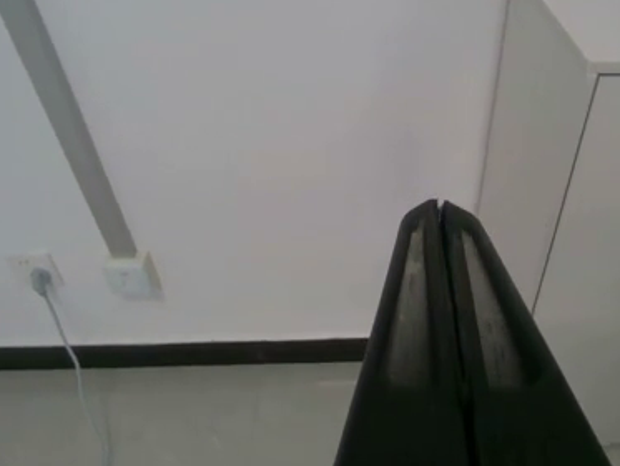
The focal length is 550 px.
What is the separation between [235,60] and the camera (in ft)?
2.163

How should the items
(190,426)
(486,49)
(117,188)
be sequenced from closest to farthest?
1. (486,49)
2. (117,188)
3. (190,426)

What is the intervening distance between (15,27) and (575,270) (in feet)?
2.110

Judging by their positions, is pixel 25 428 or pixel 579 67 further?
pixel 25 428

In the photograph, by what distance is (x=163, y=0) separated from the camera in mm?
621

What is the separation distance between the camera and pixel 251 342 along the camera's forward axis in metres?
1.015

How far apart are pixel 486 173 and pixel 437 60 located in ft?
0.552

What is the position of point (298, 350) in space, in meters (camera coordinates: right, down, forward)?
(-0.019, 0.218, 1.021)

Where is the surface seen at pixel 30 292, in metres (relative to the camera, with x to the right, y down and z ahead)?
(-0.453, 0.098, 0.970)

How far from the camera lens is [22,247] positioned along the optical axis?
2.950 ft

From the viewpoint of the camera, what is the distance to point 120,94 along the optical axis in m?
0.703

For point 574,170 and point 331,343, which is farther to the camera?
point 331,343

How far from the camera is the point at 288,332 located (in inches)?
39.33

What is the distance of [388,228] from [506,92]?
0.945ft

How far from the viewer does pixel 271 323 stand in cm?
98.7

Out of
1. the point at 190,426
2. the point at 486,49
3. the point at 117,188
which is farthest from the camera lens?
the point at 190,426

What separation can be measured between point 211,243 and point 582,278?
552mm

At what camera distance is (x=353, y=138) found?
0.717 meters

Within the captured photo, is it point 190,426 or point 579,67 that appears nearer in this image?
point 579,67

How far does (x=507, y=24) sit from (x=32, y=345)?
0.975 meters

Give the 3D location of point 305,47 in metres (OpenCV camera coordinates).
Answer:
(-0.004, -0.214, 0.640)

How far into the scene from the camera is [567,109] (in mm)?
405

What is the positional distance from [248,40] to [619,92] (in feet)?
1.376
